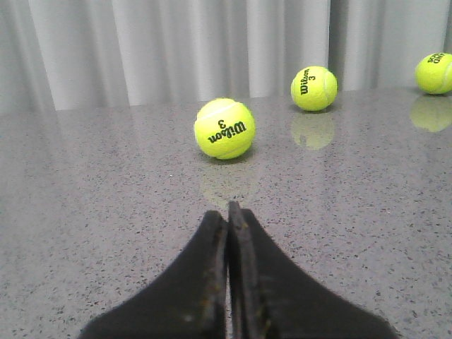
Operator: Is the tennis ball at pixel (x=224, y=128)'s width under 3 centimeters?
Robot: no
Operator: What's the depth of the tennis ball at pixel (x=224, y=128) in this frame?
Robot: That's 35.5 centimeters.
